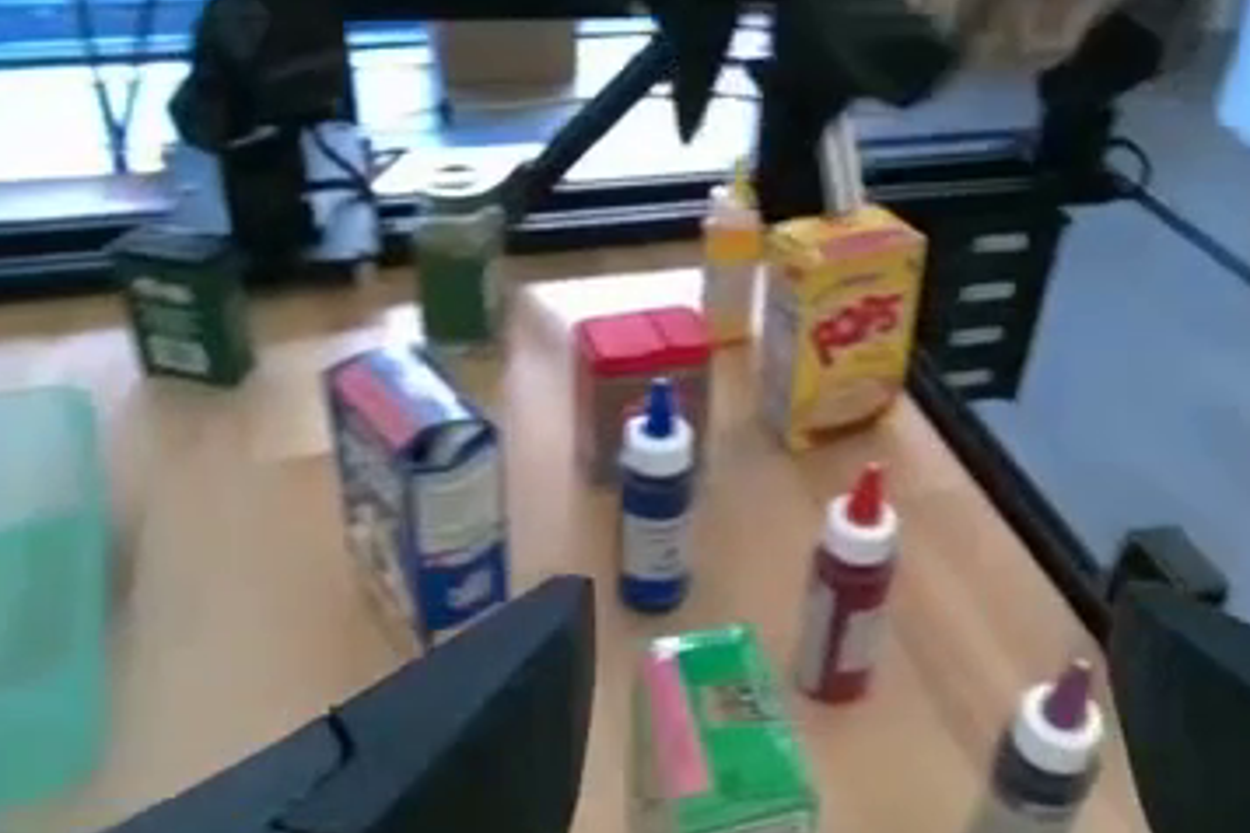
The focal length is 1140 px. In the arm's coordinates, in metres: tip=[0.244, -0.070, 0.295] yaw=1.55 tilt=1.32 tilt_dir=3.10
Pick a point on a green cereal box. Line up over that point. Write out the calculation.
Green cereal box: pixel (723, 820)
Where the gripper would land: below the image
Offset right in the image: about 0.001 m
Offset up in the image: about 0.115 m
Image right, in the arm's axes = (cos(yaw), sin(yaw)) = (cos(1.55), sin(1.55)) = (0.021, 1.000)
Image up, in the arm's axes = (-sin(yaw), cos(yaw)) = (-1.000, 0.021)
Move = offset right * image right + offset up * image up = 0.001 * (0.021, 1.000) + 0.115 * (-1.000, 0.021) = (-0.115, 0.003) m
Goal = tip + move = (0.244, -0.070) + (-0.115, 0.003) = (0.129, -0.067) m
Length of the move = sqrt((-0.115)^2 + 0.003^2) = 0.115 m
Lined up before moving (within 0.02 m)? 0.115 >= 0.02, so no
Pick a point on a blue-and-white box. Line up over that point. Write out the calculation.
Blue-and-white box: pixel (411, 435)
Where the gripper would land: below the image
Offset right in the image: about -0.120 m
Offset up in the image: about 0.265 m
Image right, in the arm's axes = (cos(yaw), sin(yaw)) = (cos(1.55), sin(1.55)) = (0.021, 1.000)
Image up, in the arm's axes = (-sin(yaw), cos(yaw)) = (-1.000, 0.021)
Move = offset right * image right + offset up * image up = -0.120 * (0.021, 1.000) + 0.265 * (-1.000, 0.021) = (-0.268, -0.114) m
Goal = tip + move = (0.244, -0.070) + (-0.268, -0.114) = (-0.024, -0.184) m
Length of the move = sqrt((-0.268)^2 + (-0.114)^2) = 0.291 m
Lined up before moving (within 0.02 m)? 0.291 >= 0.02, so no
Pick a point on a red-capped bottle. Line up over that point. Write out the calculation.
Red-capped bottle: pixel (849, 589)
Where the gripper would land: below the image
Offset right in the image: about 0.052 m
Offset up in the image: about 0.259 m
Image right, in the arm's axes = (cos(yaw), sin(yaw)) = (cos(1.55), sin(1.55)) = (0.021, 1.000)
Image up, in the arm's axes = (-sin(yaw), cos(yaw)) = (-1.000, 0.021)
Move = offset right * image right + offset up * image up = 0.052 * (0.021, 1.000) + 0.259 * (-1.000, 0.021) = (-0.258, 0.057) m
Goal = tip + move = (0.244, -0.070) + (-0.258, 0.057) = (-0.014, -0.013) m
Length of the move = sqrt((-0.258)^2 + 0.057^2) = 0.264 m
Lined up before moving (within 0.02 m)? 0.264 >= 0.02, so no
